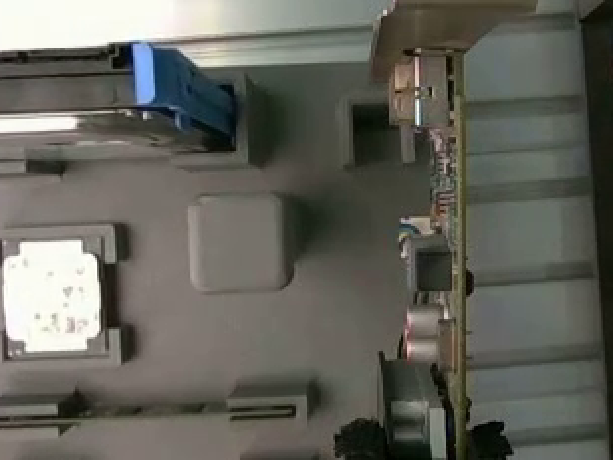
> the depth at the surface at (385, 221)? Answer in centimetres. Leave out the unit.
36.7
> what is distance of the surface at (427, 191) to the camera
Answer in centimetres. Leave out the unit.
36.5
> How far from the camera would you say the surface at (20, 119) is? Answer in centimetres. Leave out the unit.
22.6
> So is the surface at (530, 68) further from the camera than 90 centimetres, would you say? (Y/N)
N
